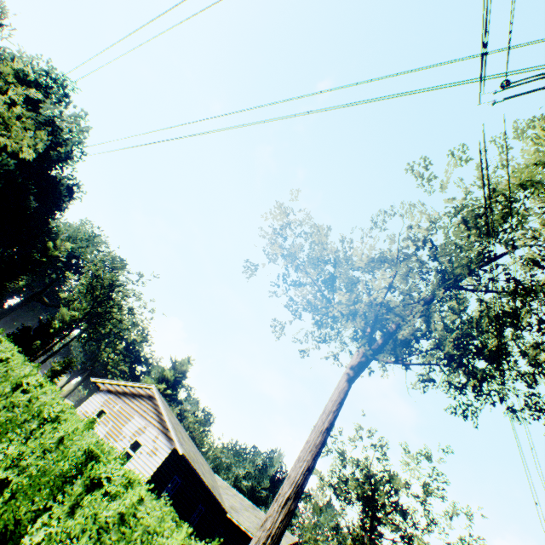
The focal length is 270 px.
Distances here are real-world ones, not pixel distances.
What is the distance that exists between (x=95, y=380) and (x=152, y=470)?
1088cm

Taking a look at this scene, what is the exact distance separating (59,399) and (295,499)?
7.44m

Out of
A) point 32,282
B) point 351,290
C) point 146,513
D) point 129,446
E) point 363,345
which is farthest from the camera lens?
point 32,282

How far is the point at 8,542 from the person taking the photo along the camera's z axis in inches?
216

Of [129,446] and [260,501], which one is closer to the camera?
[129,446]

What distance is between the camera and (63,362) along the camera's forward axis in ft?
162

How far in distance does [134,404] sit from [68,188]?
56438 millimetres

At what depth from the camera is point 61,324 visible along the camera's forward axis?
209 ft

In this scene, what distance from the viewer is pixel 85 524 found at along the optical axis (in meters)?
5.38

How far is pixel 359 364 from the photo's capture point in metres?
10.6

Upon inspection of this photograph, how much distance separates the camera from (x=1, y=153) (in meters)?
42.8

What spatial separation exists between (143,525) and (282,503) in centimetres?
372

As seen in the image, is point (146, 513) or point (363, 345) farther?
point (363, 345)

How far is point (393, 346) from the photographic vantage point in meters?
8.89

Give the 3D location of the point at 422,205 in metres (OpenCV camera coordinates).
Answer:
(4.99, -2.22, 9.05)

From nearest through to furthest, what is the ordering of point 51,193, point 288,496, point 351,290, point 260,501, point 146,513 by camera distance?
point 146,513 < point 288,496 < point 351,290 < point 51,193 < point 260,501

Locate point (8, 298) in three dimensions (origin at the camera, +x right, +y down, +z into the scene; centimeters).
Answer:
(-7265, 714, 7488)

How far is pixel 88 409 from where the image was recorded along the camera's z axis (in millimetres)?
22094

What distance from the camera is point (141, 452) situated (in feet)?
59.7

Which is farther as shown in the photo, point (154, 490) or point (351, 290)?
point (154, 490)

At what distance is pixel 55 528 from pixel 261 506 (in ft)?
242

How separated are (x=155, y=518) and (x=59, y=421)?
441 centimetres

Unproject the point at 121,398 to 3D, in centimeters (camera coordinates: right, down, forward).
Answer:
(-1241, 1031, 2238)
